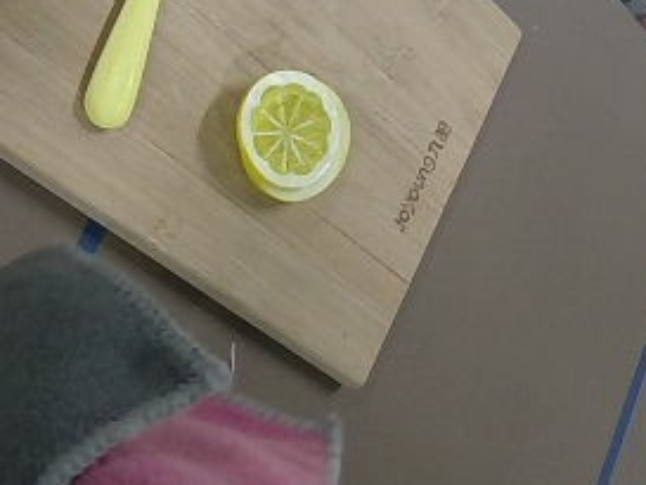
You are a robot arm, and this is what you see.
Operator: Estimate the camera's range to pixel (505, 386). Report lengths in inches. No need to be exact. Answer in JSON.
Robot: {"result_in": 26}
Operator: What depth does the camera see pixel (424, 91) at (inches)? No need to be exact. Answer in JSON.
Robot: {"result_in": 24}
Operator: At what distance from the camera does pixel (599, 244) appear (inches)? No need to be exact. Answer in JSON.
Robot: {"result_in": 28}
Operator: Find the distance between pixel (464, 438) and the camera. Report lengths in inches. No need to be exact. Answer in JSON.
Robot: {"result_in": 25}
